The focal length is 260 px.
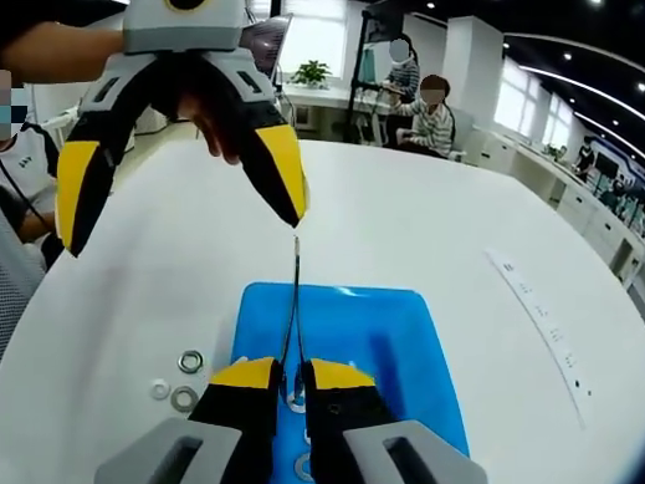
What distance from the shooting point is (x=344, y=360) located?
0.180 metres

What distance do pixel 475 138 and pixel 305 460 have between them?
3.919 m

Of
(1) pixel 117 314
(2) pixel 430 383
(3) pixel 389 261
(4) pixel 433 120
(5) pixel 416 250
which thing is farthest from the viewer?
(4) pixel 433 120

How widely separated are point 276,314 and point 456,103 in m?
4.185

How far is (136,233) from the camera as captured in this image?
26.0 cm

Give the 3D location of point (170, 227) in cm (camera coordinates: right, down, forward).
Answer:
(-18.3, -1.8, 28.1)

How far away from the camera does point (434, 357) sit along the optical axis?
0.457 feet

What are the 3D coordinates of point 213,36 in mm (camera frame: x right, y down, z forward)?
(-62, -126, 113)

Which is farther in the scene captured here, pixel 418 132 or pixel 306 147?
pixel 418 132

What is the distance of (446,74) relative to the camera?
3139 mm

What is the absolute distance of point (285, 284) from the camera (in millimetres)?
167

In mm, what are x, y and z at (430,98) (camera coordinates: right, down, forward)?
(843, -1067, 1656)

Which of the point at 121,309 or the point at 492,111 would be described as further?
the point at 492,111

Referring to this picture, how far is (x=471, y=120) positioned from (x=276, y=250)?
95.15 inches

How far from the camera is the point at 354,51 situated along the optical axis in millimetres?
3266

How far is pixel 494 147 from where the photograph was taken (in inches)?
100.47

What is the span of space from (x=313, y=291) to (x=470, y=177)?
67.5cm

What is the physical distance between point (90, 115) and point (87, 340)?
180 millimetres

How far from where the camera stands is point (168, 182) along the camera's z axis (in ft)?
1.225

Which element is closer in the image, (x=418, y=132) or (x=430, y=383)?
(x=430, y=383)

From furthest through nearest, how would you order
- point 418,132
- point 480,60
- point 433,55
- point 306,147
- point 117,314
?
point 433,55, point 480,60, point 418,132, point 306,147, point 117,314

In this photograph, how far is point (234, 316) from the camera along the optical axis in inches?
7.86

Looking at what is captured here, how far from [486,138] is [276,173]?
12.847 feet
